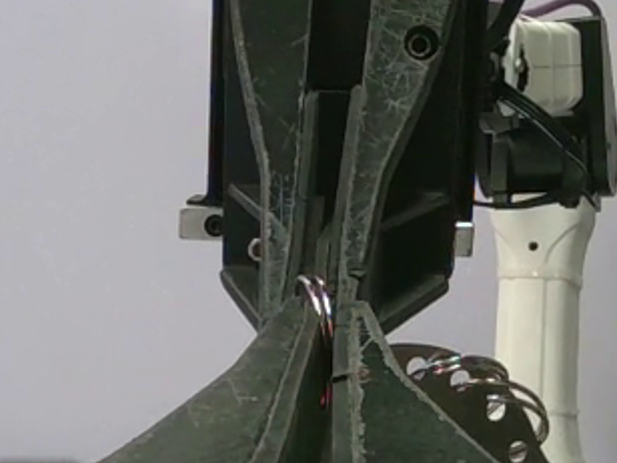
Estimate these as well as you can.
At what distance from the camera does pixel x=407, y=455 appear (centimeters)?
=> Around 8.2 centimeters.
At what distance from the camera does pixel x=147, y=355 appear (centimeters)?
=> Around 92.7 centimeters.
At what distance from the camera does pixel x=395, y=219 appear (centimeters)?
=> Around 20.7 centimeters.
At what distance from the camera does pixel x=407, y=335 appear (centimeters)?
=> Around 86.7 centimeters.
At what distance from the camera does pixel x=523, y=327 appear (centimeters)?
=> Around 55.8 centimeters.
